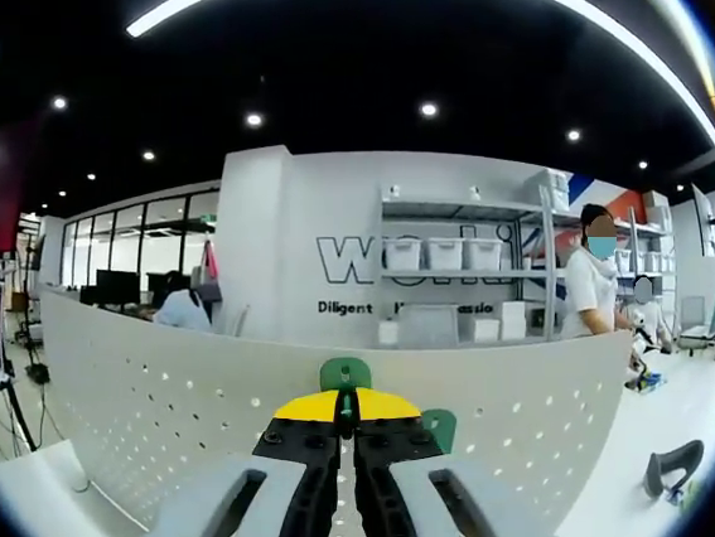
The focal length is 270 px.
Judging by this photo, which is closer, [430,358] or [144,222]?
[430,358]

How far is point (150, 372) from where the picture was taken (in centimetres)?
14.5

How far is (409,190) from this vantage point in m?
2.603

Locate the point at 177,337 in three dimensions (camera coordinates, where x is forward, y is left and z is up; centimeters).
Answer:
(14.3, 11.9, -4.6)

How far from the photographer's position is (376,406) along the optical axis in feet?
0.310

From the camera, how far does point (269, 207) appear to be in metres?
2.421

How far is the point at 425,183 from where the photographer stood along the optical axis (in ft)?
8.532

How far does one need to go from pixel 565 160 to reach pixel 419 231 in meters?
2.329

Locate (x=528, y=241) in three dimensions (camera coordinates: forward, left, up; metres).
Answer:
(2.430, -1.845, 0.286)

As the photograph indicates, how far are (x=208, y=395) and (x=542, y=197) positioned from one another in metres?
2.532

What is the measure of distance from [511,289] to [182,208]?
4.416 meters

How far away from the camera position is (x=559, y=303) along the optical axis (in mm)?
2087

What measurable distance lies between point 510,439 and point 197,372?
203 mm

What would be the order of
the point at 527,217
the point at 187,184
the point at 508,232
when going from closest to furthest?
the point at 527,217, the point at 508,232, the point at 187,184

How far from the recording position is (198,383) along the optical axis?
140 mm

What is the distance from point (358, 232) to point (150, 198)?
3.575m

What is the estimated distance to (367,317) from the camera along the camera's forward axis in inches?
99.68

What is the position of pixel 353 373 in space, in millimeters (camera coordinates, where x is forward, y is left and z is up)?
(123, 2, -52)

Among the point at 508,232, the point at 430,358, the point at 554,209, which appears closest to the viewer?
the point at 430,358

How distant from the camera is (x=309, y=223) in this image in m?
2.642

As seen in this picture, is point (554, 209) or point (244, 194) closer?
point (554, 209)

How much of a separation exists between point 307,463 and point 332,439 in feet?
0.047
